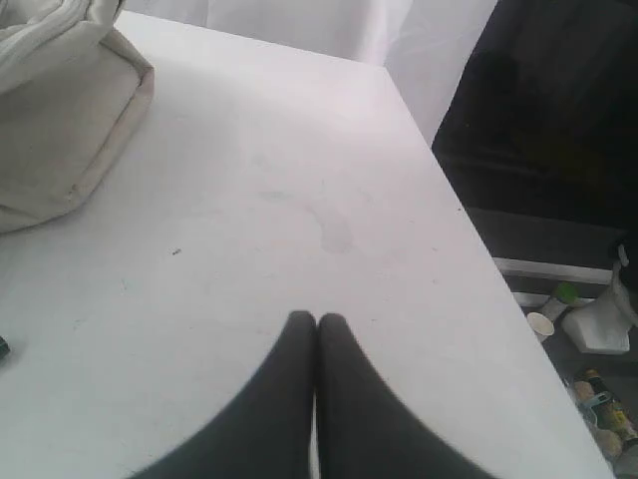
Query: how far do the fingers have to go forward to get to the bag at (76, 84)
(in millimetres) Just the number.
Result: 286
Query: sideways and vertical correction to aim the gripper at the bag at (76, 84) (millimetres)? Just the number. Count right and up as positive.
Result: -171, 34
